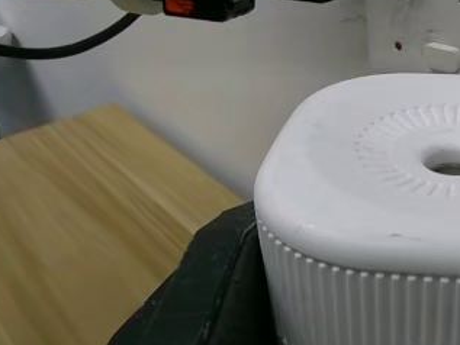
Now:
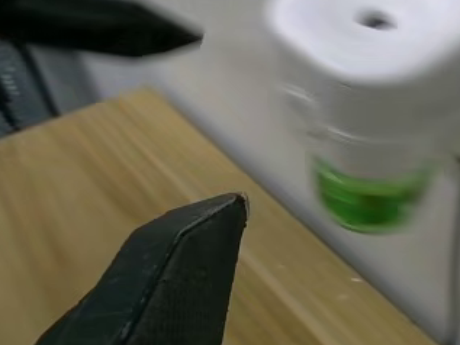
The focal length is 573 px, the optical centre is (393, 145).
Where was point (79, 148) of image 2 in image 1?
[42, 159]
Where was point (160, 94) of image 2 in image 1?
[125, 112]
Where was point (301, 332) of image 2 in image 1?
hidden
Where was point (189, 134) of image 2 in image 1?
[155, 146]
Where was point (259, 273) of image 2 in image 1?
hidden
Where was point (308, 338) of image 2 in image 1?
hidden
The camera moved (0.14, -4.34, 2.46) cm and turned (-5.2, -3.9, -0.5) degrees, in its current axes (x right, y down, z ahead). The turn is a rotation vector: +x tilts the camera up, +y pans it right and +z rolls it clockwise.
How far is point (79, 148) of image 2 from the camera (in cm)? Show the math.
Same point in image 1: (42, 159)
Lens distortion: small
Without the rotation = (42, 159) rotated by (5.2, 3.9, 0.5) degrees = (93, 105)
Shift in y = 105 - 148 = -43 px
Pixels from centre = 105 - 145 = -40 px
Depth = (focal length * move down - pixels from centre * move ahead) / shift = (573 * (-4.34) - (-40) * 2.46) / (-43) = (-2486.82 - (-98.4)) / (-43) = -2388.42 / (-43) = 55.5 cm
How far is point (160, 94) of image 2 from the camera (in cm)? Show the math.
Same point in image 1: (125, 112)
Lens distortion: small
Without the rotation = (125, 112) rotated by (5.2, 3.9, 0.5) degrees = (169, 59)
Shift in y = 59 - 94 = -35 px
Pixels from centre = 59 - 145 = -86 px
Depth = (focal length * move down - pixels from centre * move ahead) / shift = (573 * (-4.34) - (-86) * 2.46) / (-35) = (-2486.82 - (-211.56)) / (-35) = -2275.26 / (-35) = 65.0 cm
